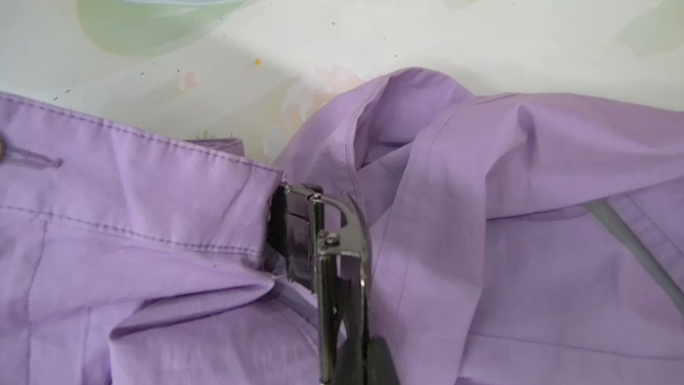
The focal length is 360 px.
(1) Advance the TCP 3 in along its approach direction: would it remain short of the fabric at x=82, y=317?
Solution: No.
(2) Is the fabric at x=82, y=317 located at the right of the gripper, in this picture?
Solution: No.
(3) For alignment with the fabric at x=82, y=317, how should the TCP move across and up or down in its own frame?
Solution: Left: 4.8 in / down: 1.6 in.
